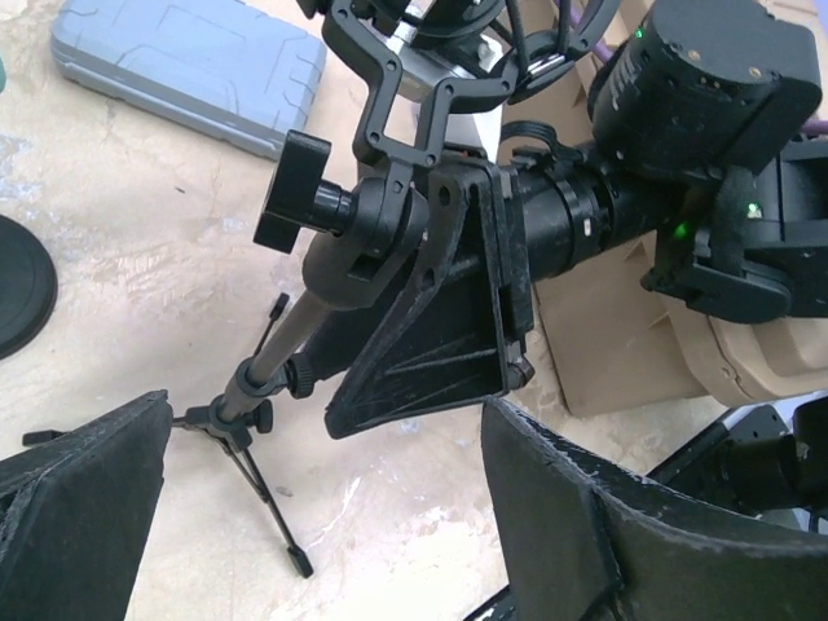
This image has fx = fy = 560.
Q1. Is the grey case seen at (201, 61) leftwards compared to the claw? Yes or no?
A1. Yes.

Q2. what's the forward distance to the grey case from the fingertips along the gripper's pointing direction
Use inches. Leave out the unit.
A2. 14.0

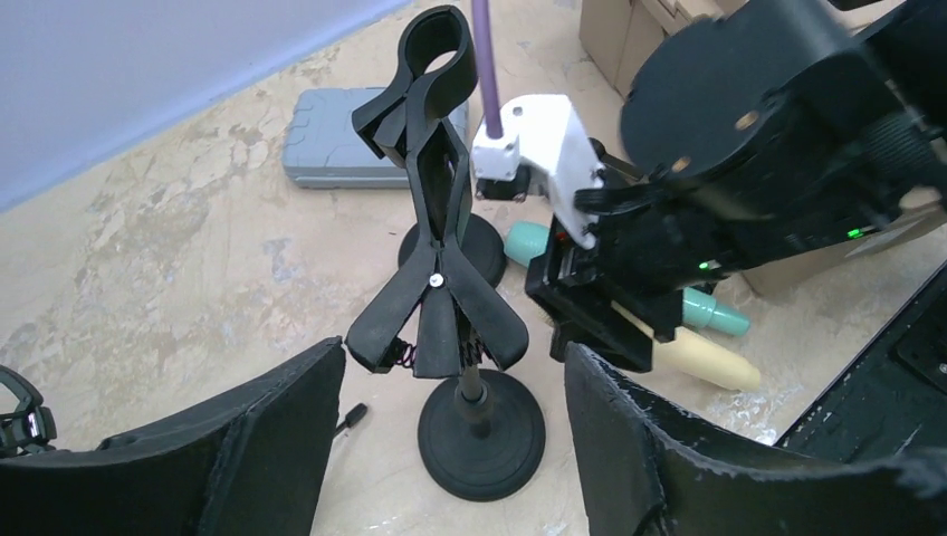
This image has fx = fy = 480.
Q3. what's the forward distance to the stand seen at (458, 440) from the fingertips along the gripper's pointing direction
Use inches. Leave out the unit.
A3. 3.2

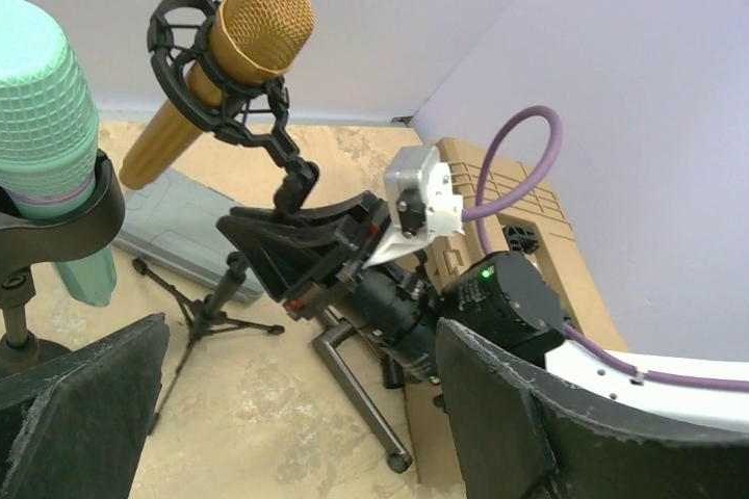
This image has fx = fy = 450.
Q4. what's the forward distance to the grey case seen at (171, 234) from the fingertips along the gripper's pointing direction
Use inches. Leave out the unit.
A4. 11.1

